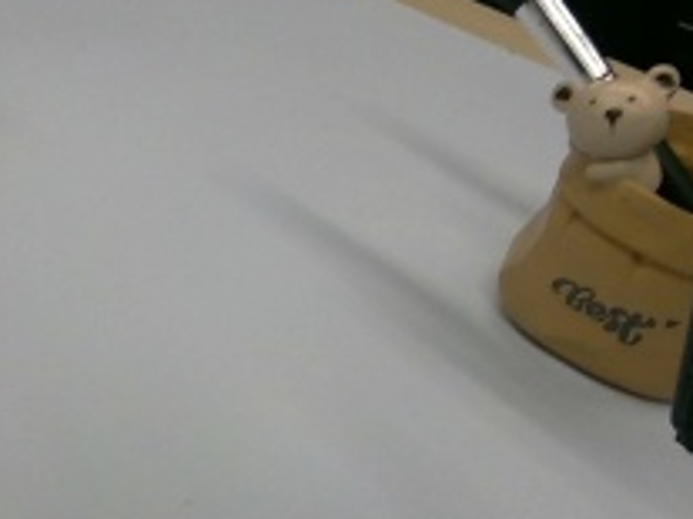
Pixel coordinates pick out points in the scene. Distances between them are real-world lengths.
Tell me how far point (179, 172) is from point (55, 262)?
0.081m

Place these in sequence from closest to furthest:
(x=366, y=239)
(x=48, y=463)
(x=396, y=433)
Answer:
(x=48, y=463), (x=396, y=433), (x=366, y=239)

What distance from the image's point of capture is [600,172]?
0.232 metres

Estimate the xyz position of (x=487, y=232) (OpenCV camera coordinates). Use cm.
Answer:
(6.1, -1.2, 33.3)

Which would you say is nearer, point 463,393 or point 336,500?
point 336,500

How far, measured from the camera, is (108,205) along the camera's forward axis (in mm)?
308

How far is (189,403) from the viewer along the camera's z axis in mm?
237

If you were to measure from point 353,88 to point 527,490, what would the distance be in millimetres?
257

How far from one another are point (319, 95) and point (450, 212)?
4.56 inches

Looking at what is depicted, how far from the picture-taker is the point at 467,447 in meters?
0.243

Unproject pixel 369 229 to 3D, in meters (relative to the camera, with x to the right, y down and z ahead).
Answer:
(0.009, -0.013, 0.323)

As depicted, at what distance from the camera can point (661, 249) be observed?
0.231m

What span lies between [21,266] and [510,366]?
0.189 metres

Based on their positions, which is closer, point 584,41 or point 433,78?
point 584,41

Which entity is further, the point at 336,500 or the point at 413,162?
the point at 413,162

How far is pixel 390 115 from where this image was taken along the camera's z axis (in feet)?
1.317

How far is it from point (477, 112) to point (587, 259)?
0.189 m

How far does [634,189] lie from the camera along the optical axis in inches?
9.04

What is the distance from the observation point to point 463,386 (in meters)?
0.263

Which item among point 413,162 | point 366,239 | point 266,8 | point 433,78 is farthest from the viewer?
point 266,8

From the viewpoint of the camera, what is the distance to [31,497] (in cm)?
20.2

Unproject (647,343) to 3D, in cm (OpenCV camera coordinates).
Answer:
(9.8, 2.7, 25.1)

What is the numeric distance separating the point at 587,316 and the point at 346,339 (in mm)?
83
